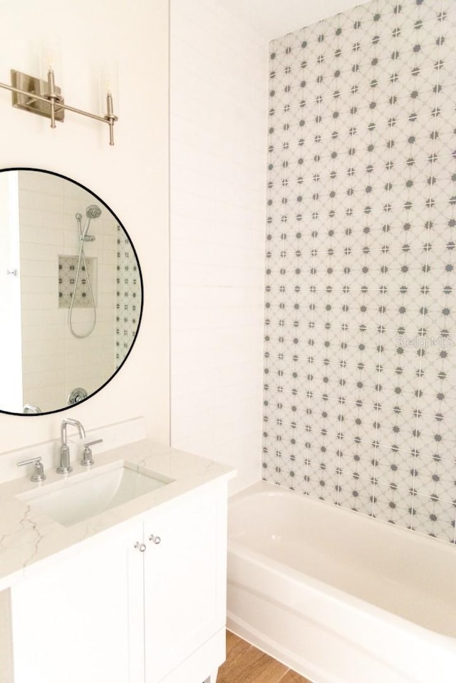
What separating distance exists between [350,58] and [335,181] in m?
0.58

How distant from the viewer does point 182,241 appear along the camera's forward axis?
7.24ft

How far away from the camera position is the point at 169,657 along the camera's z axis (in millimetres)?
1554

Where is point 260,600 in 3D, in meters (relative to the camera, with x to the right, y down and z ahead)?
(0.14, 1.08, 1.99)

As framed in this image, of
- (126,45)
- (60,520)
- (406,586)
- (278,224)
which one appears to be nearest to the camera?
(60,520)

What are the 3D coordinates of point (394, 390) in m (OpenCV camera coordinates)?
(0.80, 0.24, 2.30)

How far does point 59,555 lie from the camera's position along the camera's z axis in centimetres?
117

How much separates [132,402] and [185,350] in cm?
38

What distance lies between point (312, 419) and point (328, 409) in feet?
0.39

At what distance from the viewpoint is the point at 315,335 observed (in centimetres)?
257

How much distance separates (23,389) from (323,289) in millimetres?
1560

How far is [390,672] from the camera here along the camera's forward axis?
64.7 inches

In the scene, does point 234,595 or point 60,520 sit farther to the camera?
point 234,595

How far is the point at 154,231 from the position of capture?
2.07m

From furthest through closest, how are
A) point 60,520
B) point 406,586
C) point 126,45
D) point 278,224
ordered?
point 278,224
point 406,586
point 126,45
point 60,520

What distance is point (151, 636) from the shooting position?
148 centimetres

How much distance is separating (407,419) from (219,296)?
1090 mm

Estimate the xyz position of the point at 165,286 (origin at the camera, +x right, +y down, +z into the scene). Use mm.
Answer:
(-280, -246, 2146)

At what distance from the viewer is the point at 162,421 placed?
2.18 metres

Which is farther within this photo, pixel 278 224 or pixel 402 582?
pixel 278 224

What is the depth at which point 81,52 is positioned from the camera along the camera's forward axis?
174 centimetres

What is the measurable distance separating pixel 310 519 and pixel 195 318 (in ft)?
4.18

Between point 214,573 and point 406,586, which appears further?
point 406,586
